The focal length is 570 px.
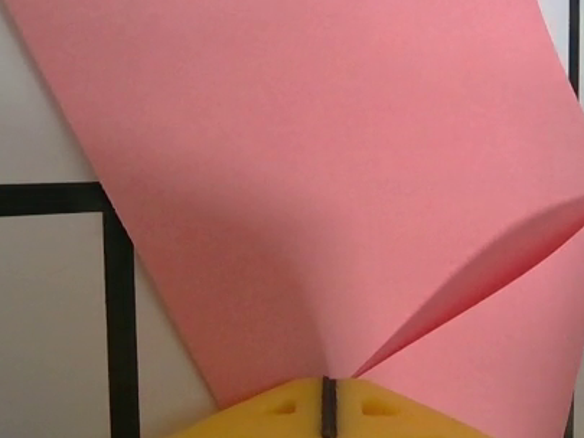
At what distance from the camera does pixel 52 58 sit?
0.073 metres

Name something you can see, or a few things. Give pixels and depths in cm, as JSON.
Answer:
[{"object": "paper", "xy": [296, 66], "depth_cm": 8.8}]

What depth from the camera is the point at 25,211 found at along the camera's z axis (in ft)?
0.240

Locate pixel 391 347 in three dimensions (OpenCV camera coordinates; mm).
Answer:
(18, 23, 102)

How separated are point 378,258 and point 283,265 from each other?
1.9 centimetres

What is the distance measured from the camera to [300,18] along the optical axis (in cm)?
8.8

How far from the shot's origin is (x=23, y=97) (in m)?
0.072

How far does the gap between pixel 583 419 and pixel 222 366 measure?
97 mm

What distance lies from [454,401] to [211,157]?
0.069 metres

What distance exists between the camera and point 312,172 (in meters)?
0.092

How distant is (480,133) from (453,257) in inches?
0.99

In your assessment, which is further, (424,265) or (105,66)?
(424,265)

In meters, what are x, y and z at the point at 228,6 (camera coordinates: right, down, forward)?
(-0.009, -0.031, 0.082)

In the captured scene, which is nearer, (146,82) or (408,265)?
(146,82)

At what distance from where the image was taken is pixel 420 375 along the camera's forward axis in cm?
10.6

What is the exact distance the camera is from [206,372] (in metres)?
0.086

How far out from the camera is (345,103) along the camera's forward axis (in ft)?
0.306
